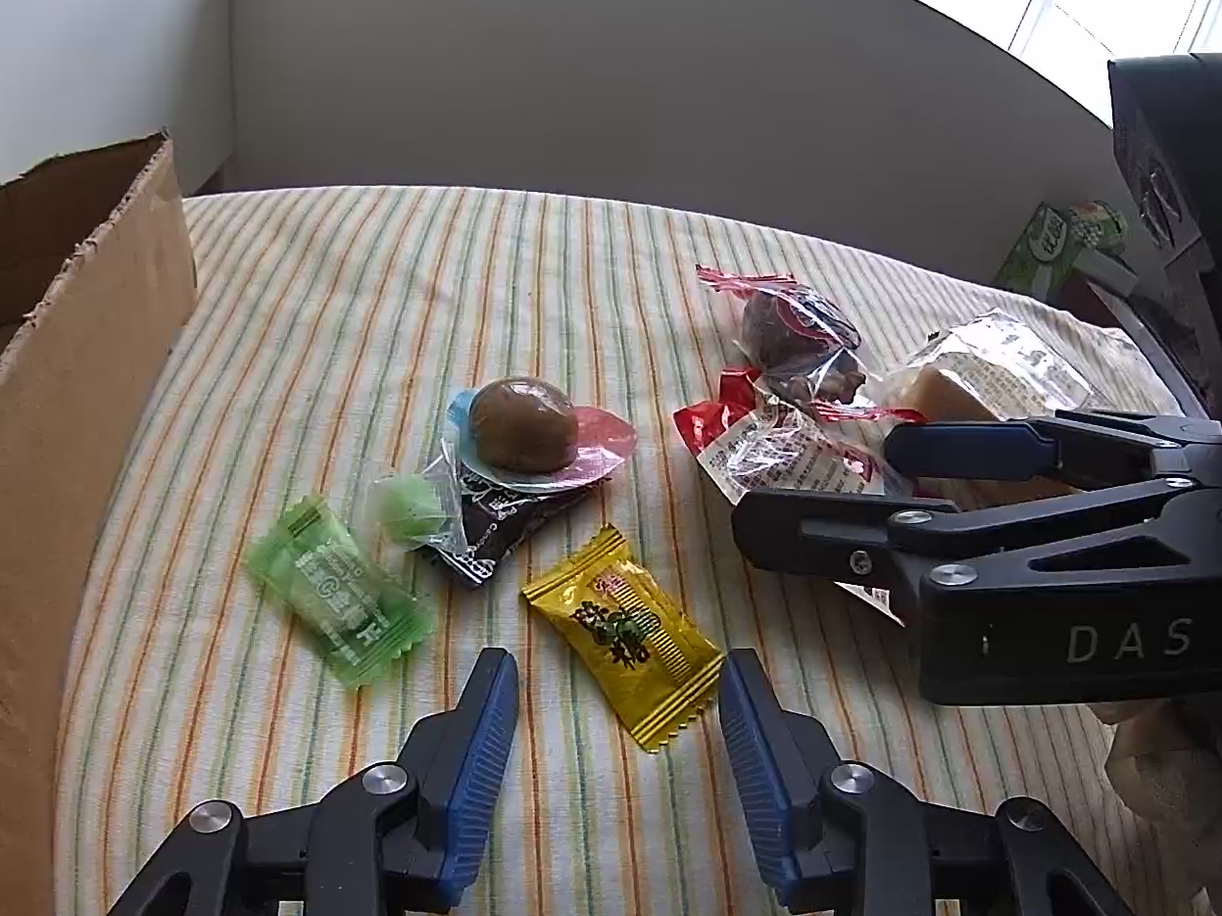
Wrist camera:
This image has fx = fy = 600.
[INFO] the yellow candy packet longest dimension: 4.6 cm
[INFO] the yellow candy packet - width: 2.4 cm
